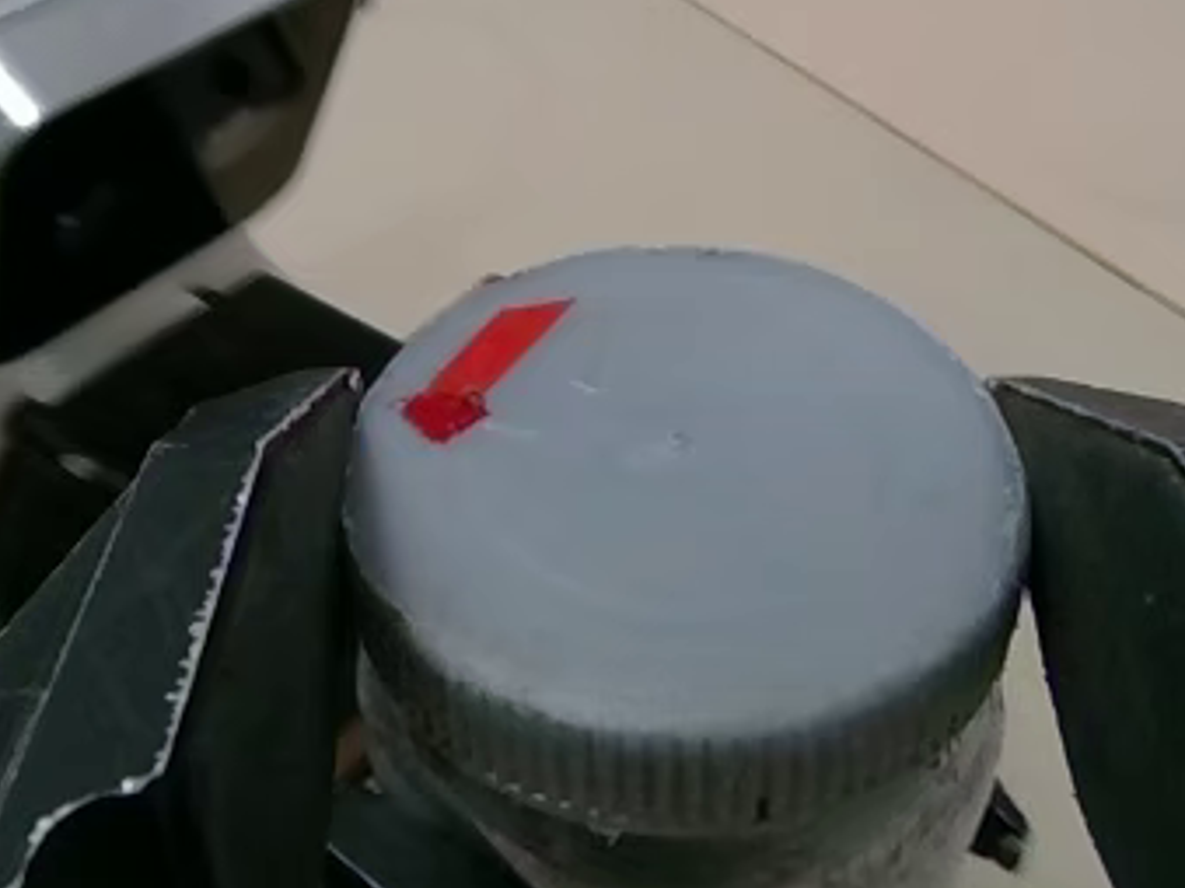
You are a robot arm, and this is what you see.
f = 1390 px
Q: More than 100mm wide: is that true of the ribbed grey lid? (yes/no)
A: No.
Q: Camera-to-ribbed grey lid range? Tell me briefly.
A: Estimated at 90mm.
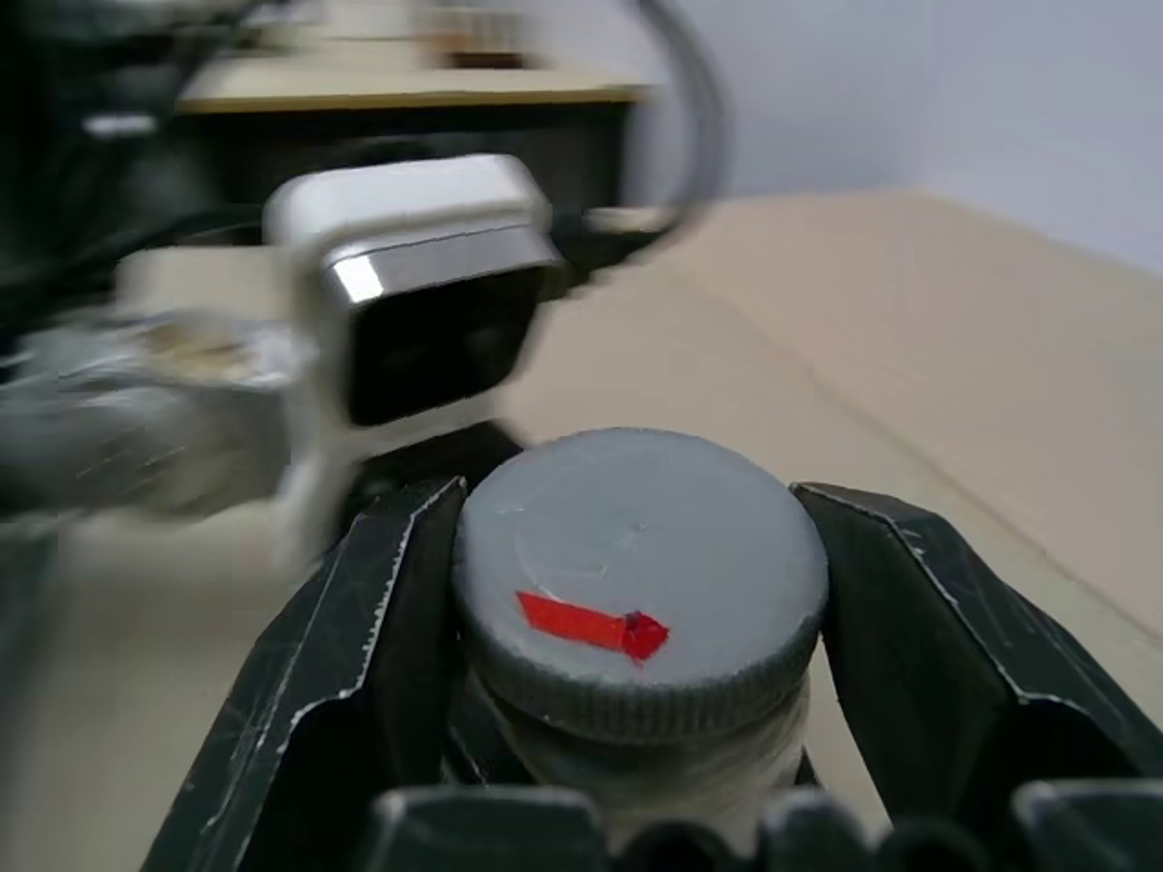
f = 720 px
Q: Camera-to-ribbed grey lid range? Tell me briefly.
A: Estimated at 91mm.
